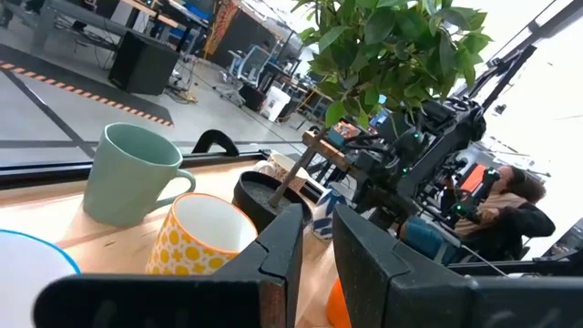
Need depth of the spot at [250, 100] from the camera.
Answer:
The camera is 5.24 metres from the spot at [250, 100].
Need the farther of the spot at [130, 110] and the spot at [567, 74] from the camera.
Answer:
Farther: the spot at [567, 74]
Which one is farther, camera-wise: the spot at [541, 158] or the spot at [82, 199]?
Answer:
The farther one is the spot at [541, 158].
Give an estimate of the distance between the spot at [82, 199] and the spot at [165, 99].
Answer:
About 3.54 metres, straight-line.
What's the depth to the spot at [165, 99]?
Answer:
Looks like 3.53 metres.
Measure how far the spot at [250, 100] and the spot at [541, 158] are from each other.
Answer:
About 4.25 metres, straight-line.
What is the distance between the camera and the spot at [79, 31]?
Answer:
It's about 3.27 metres away.
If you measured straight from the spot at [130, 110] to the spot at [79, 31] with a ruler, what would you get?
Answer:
The distance is about 1.40 metres.
